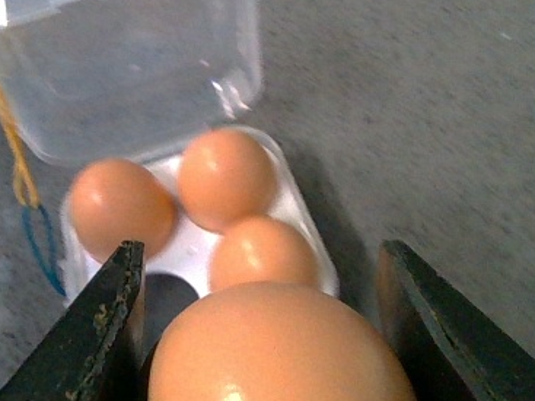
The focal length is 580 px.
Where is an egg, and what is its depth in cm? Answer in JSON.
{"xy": [274, 379], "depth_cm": 7.1}
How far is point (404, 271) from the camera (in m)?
0.09
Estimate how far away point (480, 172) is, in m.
0.27
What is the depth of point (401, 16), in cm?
34.5
